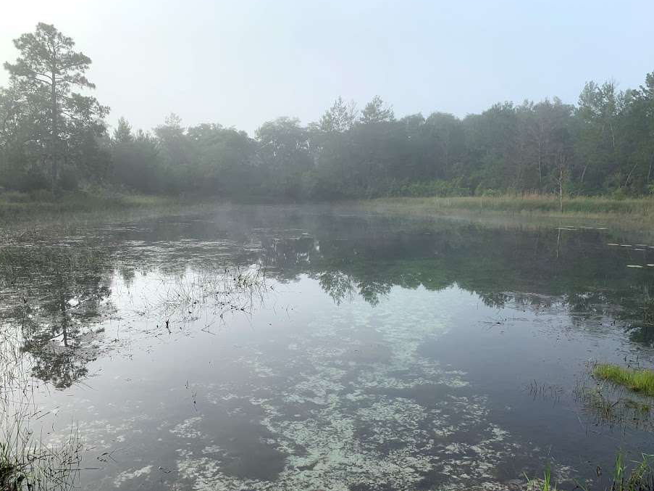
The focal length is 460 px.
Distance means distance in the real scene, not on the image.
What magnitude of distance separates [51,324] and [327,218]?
23460 mm

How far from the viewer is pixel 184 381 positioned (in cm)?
456

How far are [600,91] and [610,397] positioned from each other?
157 feet

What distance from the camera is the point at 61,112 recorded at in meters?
27.9

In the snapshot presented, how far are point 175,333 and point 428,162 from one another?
5491 cm

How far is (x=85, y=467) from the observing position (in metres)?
3.09

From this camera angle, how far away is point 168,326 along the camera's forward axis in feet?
20.7

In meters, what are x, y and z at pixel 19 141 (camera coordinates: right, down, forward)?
(-17.28, -5.80, 26.32)

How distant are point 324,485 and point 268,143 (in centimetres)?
6253

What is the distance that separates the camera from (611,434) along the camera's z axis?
3.54 meters

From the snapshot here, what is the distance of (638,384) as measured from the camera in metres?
4.35

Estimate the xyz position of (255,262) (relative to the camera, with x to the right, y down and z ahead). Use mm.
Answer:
(-1802, 423, 11670)

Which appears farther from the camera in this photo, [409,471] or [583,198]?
[583,198]

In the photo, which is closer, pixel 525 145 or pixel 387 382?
pixel 387 382

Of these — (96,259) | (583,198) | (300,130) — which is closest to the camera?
(96,259)

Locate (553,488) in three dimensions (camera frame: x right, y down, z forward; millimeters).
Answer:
(1405, 1504, 2825)

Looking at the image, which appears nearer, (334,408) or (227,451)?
(227,451)

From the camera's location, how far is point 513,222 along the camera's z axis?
2413cm

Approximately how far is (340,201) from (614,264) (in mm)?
40993

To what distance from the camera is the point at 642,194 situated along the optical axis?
32072 mm

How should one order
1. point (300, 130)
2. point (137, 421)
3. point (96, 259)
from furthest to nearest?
point (300, 130), point (96, 259), point (137, 421)

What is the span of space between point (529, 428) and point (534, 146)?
133 feet

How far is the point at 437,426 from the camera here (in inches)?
146
